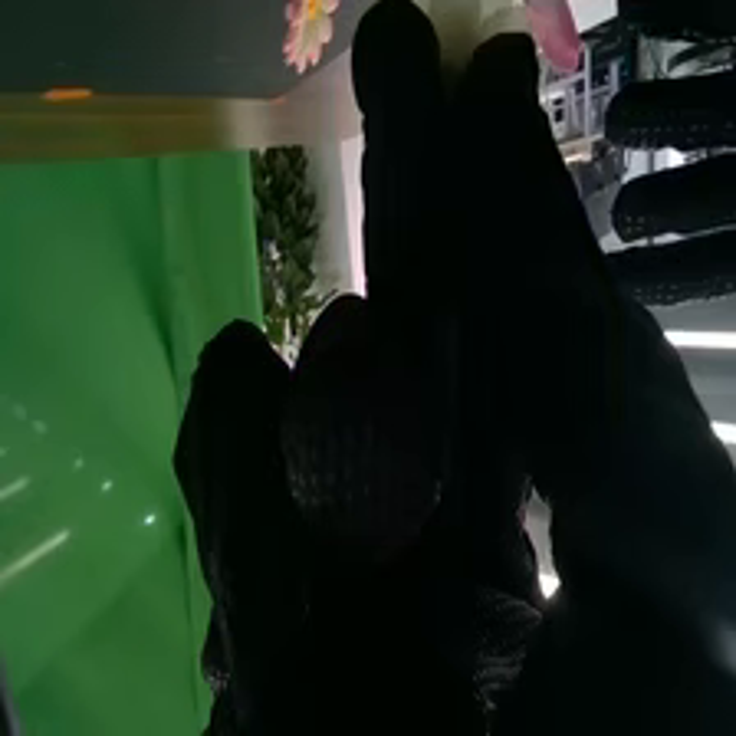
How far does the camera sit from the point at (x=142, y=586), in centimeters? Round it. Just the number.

116

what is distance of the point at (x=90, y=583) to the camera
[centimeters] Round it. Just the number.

106

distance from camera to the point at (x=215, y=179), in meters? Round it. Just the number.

1.33

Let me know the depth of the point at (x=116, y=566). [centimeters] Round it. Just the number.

111

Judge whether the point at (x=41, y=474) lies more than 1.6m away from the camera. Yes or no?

no

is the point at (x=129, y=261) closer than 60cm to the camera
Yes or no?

no

